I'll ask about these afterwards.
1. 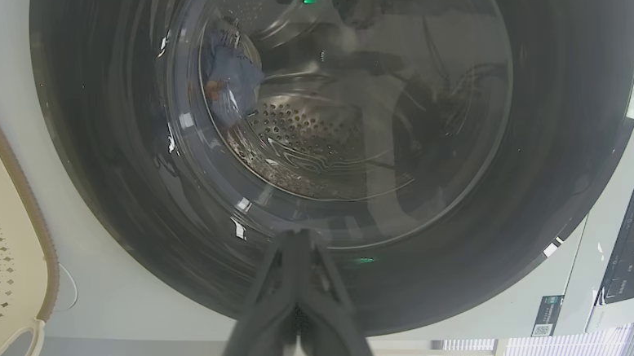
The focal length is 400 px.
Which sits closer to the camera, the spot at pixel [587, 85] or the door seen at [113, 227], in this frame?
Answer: spot at pixel [587, 85]
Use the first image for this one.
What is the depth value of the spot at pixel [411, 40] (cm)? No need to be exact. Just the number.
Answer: 33
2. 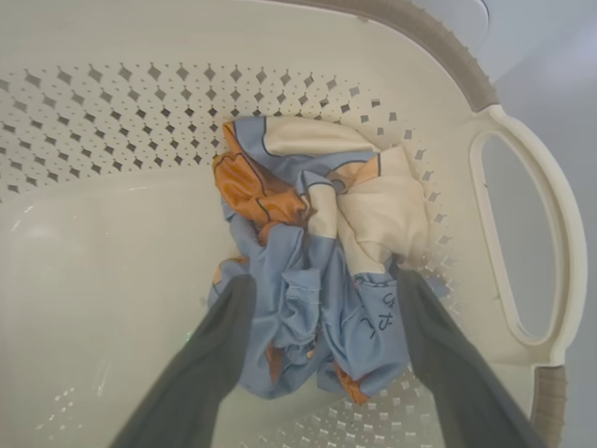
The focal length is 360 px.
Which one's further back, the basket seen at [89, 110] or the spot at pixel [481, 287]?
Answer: basket seen at [89, 110]
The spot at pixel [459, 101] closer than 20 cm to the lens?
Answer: Yes.
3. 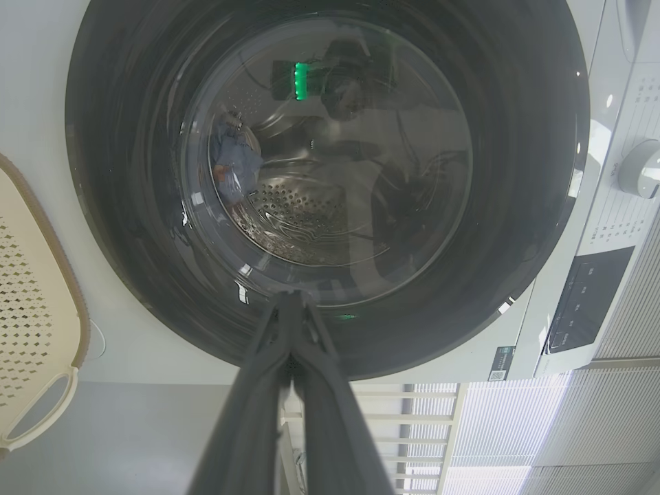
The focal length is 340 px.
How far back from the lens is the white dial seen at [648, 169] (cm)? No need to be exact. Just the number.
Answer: 33
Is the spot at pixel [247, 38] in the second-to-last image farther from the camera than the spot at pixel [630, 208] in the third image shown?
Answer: No.
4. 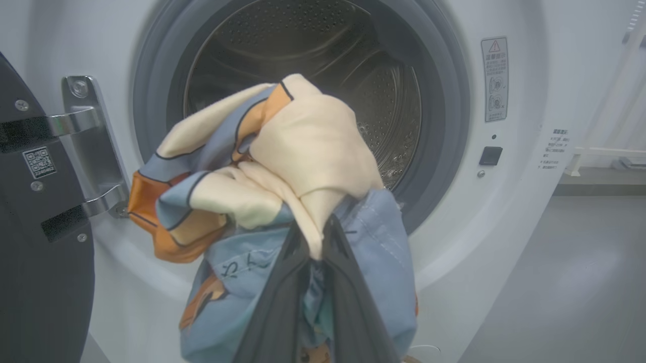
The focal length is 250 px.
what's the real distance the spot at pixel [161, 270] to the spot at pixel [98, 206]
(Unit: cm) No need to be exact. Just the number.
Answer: 10
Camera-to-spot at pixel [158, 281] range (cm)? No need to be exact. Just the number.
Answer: 27
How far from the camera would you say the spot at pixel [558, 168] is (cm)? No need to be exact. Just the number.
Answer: 26
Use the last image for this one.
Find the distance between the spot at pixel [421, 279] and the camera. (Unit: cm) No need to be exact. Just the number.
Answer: 32
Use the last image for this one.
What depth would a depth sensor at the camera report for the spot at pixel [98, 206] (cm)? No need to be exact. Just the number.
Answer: 21
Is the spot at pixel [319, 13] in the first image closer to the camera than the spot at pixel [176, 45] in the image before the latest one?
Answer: No.
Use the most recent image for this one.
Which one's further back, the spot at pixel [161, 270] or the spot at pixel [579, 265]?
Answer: spot at pixel [579, 265]
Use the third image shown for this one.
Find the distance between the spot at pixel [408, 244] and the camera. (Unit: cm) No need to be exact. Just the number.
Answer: 38
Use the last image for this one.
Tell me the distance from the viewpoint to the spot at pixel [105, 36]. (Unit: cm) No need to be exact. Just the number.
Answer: 18
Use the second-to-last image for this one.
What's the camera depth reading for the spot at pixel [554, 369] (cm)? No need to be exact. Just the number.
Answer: 47
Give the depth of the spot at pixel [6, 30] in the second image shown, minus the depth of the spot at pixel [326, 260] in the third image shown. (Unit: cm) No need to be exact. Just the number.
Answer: -27
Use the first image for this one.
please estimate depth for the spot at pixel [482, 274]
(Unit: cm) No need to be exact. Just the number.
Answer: 37
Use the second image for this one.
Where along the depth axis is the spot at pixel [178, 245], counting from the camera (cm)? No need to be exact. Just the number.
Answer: 23
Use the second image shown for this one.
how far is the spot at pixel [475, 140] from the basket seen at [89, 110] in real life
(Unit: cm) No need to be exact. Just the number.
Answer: 18
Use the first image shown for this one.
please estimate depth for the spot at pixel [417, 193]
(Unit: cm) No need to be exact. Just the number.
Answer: 38
